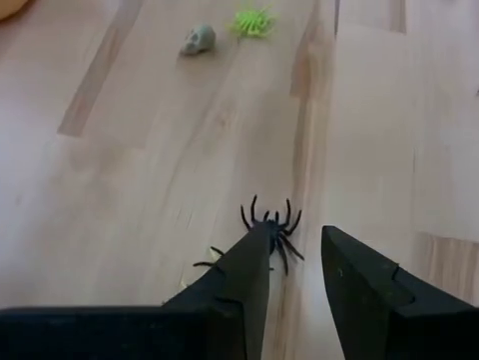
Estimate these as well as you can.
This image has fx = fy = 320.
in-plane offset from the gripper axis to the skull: left: 5cm, up: 7cm
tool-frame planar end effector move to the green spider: left: 2cm, up: 8cm
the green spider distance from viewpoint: 19cm
